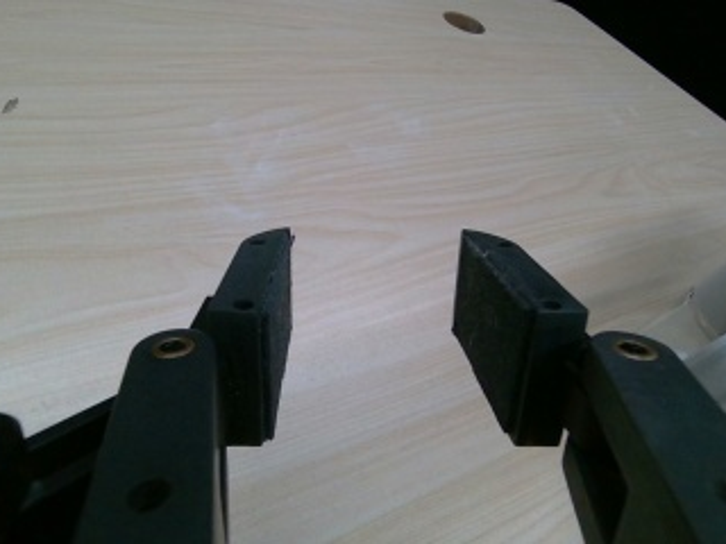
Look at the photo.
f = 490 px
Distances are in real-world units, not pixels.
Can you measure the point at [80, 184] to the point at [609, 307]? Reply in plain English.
About 31.4 centimeters apart.
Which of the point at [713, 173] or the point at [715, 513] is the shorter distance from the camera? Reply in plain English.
Going with the point at [715, 513].
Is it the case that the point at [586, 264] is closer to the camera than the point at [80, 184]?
no
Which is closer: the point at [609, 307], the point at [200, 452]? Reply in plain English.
The nearer one is the point at [200, 452].
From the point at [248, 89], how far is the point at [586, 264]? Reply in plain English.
Roughly 26.2 centimeters in a straight line.
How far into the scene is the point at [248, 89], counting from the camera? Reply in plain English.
Estimated at 34.8 centimeters.
